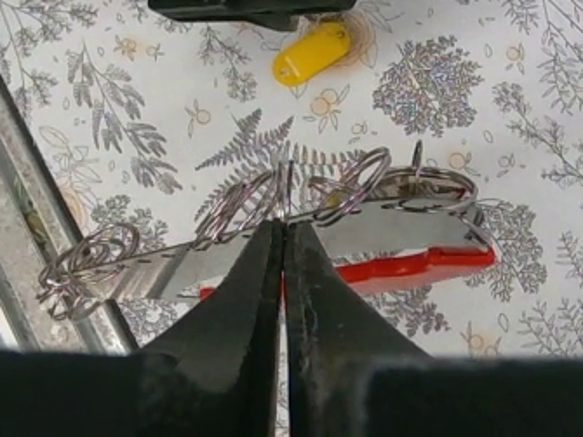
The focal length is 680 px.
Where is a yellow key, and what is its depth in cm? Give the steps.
Location: (324, 44)
Endpoints: (275, 77), (347, 31)
Apparent size = √((347 − 275)² + (77 − 31)²) = 85 px
Actual size ≈ 4.9 cm
Distance = focal length × actual size ÷ apparent size = 680 × 4.9 ÷ 85 = 39.2 cm
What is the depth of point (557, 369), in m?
0.03
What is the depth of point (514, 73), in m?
0.39
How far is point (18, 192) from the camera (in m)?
0.38
